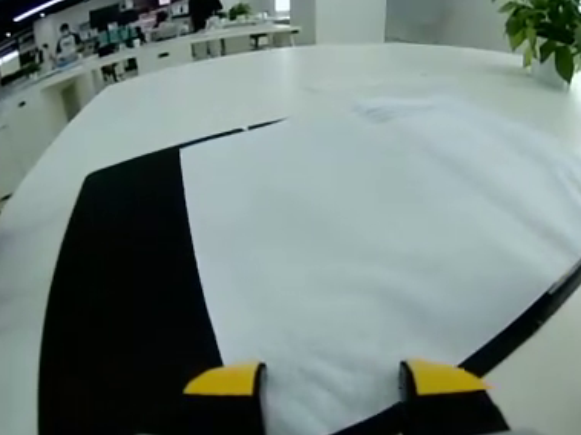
<question>The potted plant at pixel (560, 17) nearer to the lens than the spot at pixel (475, 57)? Write 1 for yes and 0 for no.</question>
<answer>1</answer>
<question>What's the camera depth reading for the spot at pixel (551, 206)? Round it.</question>
<answer>18 cm</answer>
<question>At what distance from the camera does the spot at pixel (480, 118) appear? Round it.</question>
<answer>32 cm</answer>
<question>Camera distance of the spot at pixel (247, 218)? Round it.</question>
<answer>21 cm</answer>
<question>Would you say the spot at pixel (272, 322) or the spot at pixel (195, 228) is farther from the camera?</question>
<answer>The spot at pixel (195, 228)</answer>
<question>Estimate depth: the spot at pixel (235, 245). Round it.</question>
<answer>19 cm</answer>
